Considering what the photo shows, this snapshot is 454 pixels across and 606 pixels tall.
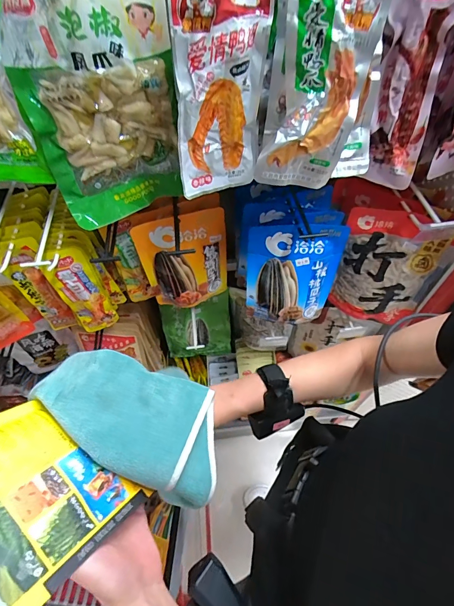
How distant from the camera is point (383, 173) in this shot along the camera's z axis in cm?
45.2

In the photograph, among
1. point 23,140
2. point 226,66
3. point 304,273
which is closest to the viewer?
point 226,66

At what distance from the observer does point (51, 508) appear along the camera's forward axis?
10.46 inches

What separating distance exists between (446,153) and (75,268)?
1.863 ft

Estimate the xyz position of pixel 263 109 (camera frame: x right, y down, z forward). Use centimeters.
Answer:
(4.3, -23.0, 40.4)

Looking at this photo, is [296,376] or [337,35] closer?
[337,35]

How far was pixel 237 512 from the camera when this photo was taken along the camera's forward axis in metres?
1.139

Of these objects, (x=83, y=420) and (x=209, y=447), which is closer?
(x=83, y=420)

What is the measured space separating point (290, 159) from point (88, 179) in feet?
0.858

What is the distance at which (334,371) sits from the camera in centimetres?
39.0

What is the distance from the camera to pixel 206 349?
3.265 feet

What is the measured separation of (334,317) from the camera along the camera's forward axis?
0.826 meters

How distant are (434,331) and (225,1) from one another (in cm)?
34.4

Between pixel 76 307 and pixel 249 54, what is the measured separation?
504 millimetres

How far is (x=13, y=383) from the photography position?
1.117 meters

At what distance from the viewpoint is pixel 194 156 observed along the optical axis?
373 millimetres

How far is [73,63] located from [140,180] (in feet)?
0.490

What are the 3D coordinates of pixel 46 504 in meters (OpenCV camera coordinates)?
(-0.141, 0.158, 0.266)

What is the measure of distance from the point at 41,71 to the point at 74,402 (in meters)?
0.347

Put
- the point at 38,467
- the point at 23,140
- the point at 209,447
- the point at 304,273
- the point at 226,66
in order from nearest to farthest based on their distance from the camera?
the point at 38,467 < the point at 226,66 < the point at 209,447 < the point at 23,140 < the point at 304,273

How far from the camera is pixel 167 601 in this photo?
0.277 meters

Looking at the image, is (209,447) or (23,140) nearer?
(209,447)

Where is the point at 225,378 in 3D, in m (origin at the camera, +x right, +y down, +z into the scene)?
(-0.005, 0.232, 1.048)
